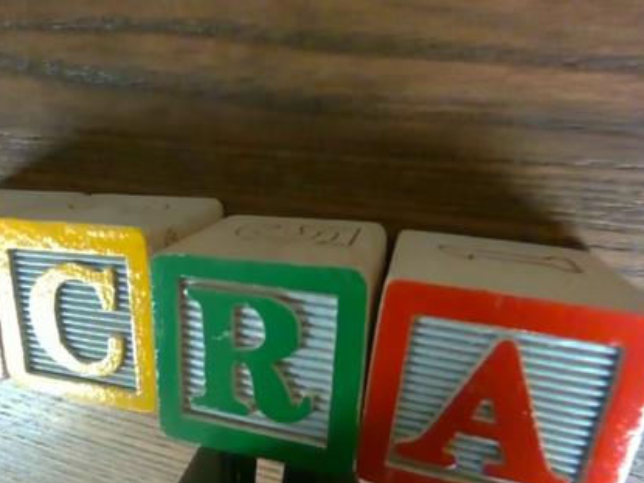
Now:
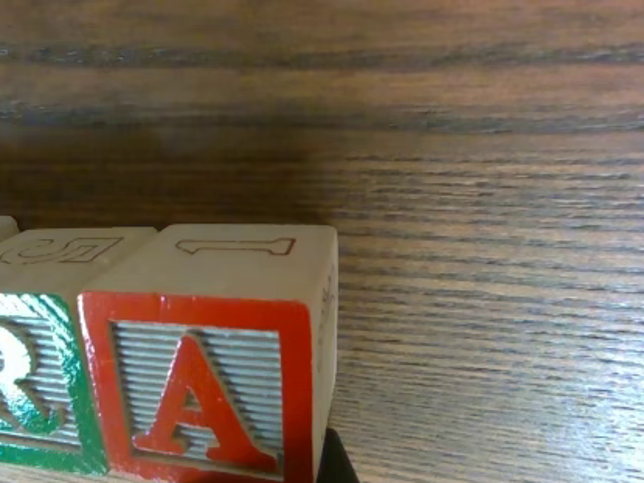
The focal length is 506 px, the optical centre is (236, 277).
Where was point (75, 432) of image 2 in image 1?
[324, 424]
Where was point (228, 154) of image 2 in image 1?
[485, 154]
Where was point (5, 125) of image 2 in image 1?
[235, 106]
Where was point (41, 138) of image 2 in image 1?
[272, 123]
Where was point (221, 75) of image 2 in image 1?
[495, 72]
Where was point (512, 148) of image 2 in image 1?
out of view
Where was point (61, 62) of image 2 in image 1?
[314, 48]
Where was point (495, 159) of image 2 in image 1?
out of view
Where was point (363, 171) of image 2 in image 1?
[641, 183]
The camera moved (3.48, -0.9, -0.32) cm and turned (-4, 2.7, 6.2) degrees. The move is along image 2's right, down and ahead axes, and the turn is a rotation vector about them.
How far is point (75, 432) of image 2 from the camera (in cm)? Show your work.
Match in image 1: (324, 424)
Lens distortion: small
Without the rotation = (324, 424) rotated by (4, -2.7, -6.2) degrees = (311, 377)
Parallax in x = 311 − 75 = 236 px
Pixels from centre = 311 − 236 = 75 px
Depth = (focal length × move right − pixels from centre × move ahead) ÷ parallax = (506 × 3.48 − 75 × (-0.32)) ÷ 236 = (1760.88 − (-24)) ÷ 236 = 1784.88 ÷ 236 = 7.6 cm
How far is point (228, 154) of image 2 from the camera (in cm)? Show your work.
Match in image 1: (485, 154)
Lens distortion: small
Without the rotation = (485, 154) rotated by (4, -2.7, -6.2) degrees = (444, 94)
Parallax in x = 444 − 228 = 216 px
Pixels from centre = 444 − 236 = 208 px
Depth = (focal length × move right − pixels from centre × move ahead) ÷ parallax = (506 × 3.48 − 208 × (-0.32)) ÷ 216 = (1760.88 − (-66.56)) ÷ 216 = 1827.44 ÷ 216 = 8.5 cm
